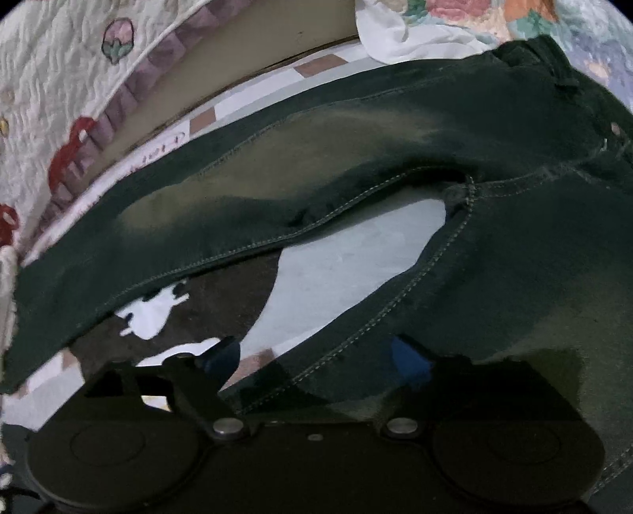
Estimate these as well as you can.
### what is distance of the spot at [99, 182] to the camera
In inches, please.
16.4in

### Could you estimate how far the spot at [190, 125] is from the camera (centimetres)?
37.4cm

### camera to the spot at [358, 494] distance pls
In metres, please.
0.040m

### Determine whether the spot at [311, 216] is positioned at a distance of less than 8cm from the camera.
no

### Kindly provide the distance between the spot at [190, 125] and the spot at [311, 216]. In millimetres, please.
316mm

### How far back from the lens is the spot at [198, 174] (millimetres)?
262mm

